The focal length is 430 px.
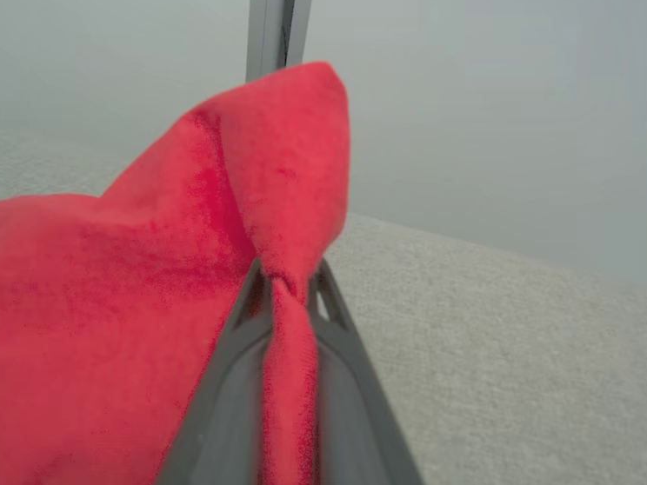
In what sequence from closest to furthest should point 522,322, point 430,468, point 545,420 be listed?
point 430,468
point 545,420
point 522,322

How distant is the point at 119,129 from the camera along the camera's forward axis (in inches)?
22.56

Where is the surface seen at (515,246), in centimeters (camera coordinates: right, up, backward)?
(25.1, -0.5, -57.4)

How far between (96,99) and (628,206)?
0.68 meters

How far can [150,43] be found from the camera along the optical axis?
0.49m

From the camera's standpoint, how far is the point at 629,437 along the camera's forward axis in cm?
18.9

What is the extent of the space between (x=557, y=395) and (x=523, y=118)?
0.36m

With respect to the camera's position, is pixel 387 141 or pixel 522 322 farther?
pixel 387 141

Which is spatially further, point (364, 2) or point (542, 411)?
point (364, 2)

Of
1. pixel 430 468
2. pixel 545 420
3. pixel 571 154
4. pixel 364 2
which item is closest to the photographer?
pixel 430 468

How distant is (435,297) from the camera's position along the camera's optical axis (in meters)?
0.23

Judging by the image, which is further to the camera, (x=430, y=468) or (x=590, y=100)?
(x=590, y=100)

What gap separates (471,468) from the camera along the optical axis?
0.16m

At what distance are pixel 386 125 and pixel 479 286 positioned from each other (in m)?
0.30

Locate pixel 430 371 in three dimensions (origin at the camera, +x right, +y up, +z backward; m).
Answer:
(0.047, -0.057, -0.191)

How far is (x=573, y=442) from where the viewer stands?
18.0 centimetres

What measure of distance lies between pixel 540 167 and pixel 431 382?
40.6cm

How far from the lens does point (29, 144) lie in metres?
0.28

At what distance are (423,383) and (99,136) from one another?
1.891 ft

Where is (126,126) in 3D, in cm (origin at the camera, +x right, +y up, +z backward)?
(-27.2, 16.1, -56.9)

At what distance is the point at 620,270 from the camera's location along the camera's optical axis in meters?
0.56

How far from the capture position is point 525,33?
0.42 meters

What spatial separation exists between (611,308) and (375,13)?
348 mm
